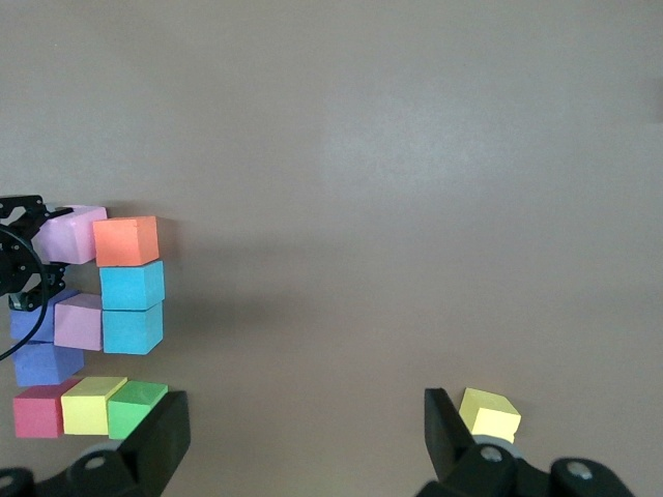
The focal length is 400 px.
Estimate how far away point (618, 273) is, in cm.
58.9
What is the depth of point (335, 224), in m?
0.582
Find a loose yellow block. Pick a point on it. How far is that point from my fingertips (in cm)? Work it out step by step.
Where the fingertips would meet: at (307, 396), depth ≈ 16.4 cm
Loose yellow block: at (489, 414), depth ≈ 56.1 cm
Ahead = object depth − fingertip depth = 56.1 − 16.4 = 39.7 cm
Right of the fingertips ≈ 23.0 cm
Down from the fingertips ≈ 17.2 cm
Total distance = √(ahead² + right² + down²) = √(39.7² + 23.0² + 17.2²) = 49.0 cm
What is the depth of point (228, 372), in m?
0.617
